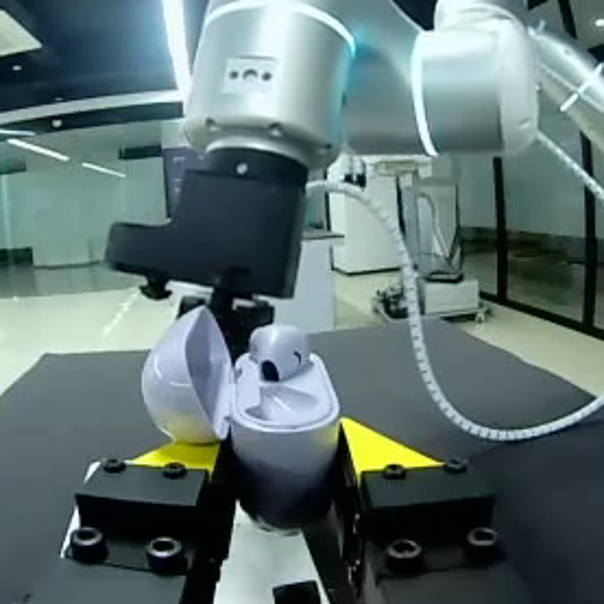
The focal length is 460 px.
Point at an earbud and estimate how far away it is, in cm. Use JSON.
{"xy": [280, 352], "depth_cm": 11.7}
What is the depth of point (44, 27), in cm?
301.5
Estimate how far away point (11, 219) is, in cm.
447.8
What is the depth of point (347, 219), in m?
4.608
